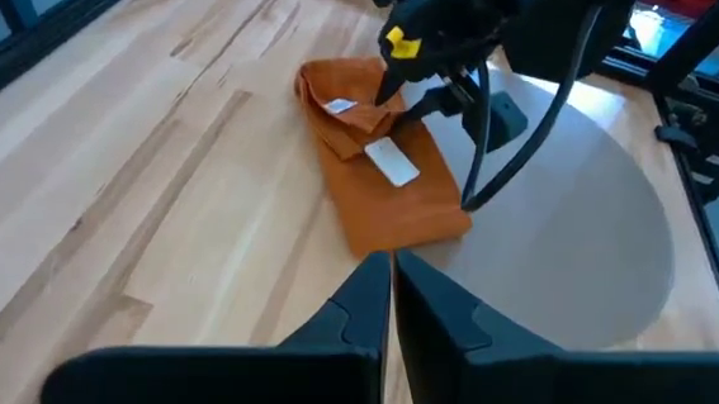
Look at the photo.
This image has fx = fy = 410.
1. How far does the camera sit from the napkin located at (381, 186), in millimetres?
It's 380 millimetres away.
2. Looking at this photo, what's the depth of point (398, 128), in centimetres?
I'd say 40.7 centimetres.
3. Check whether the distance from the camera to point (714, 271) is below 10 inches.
No.
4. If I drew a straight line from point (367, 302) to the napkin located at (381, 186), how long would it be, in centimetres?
My estimate is 30.7 centimetres.
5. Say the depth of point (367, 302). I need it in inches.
2.9 inches or so.
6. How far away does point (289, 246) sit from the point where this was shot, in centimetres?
Approximately 34.2 centimetres.
